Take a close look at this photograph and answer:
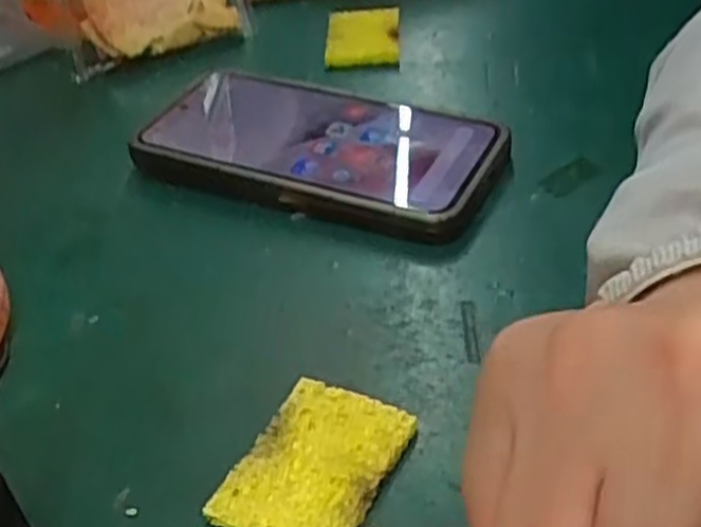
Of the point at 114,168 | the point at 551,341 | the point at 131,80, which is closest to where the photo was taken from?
the point at 551,341

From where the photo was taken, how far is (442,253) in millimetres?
319

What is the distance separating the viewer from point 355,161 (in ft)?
1.156

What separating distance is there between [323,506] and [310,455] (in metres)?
0.018

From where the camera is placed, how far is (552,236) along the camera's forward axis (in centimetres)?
32.5

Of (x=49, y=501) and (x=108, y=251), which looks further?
(x=108, y=251)

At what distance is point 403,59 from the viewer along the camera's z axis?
17.39 inches

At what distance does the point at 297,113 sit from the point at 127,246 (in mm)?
98

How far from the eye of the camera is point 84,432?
0.873 ft

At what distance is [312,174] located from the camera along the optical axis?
345 millimetres

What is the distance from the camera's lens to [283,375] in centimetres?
27.4

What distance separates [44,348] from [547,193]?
202 millimetres

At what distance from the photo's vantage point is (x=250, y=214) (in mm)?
351

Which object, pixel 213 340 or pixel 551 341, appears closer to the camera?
pixel 551 341

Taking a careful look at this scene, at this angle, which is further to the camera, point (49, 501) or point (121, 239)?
point (121, 239)

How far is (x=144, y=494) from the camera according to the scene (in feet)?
0.810

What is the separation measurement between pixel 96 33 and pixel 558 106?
244 mm

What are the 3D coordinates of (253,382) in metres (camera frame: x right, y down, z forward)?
(-0.032, 0.039, 0.273)

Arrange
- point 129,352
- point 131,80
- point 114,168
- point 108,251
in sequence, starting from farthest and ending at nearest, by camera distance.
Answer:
1. point 131,80
2. point 114,168
3. point 108,251
4. point 129,352

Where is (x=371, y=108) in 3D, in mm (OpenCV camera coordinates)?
(9, -69, 380)

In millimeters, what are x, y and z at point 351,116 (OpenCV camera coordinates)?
(0, -65, 374)

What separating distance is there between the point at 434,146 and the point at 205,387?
14.3 centimetres
